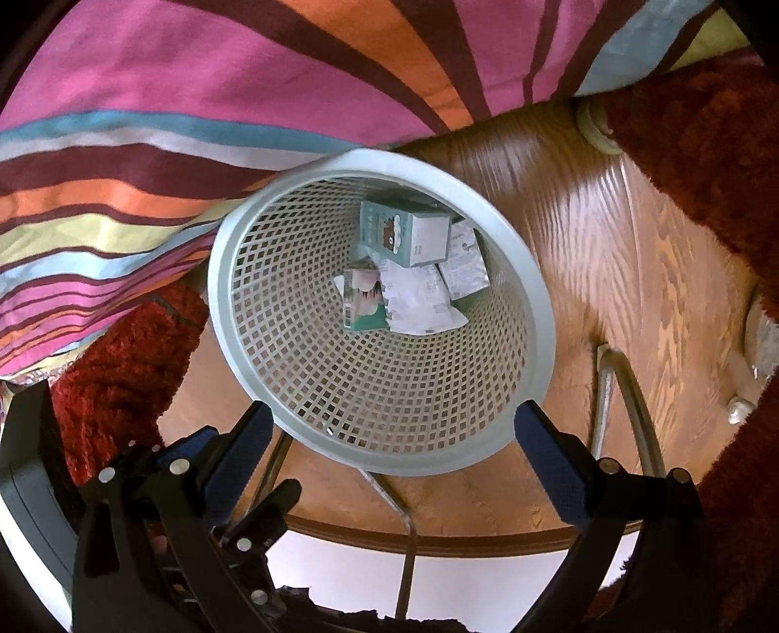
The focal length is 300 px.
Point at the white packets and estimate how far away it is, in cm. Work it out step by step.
Position in the image: (418, 302)
Opposite edges: (384, 301), (447, 290)
Apparent span = sqrt((447 - 384)^2 + (301 - 290)^2) = 64 px
Physical span ≈ 7.2 cm
Depth = focal length * physical span / apparent span = 300 * 7.2 / 64 = 33.8 cm
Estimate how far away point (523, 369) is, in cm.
18.5
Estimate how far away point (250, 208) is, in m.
0.157
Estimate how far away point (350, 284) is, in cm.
34.0
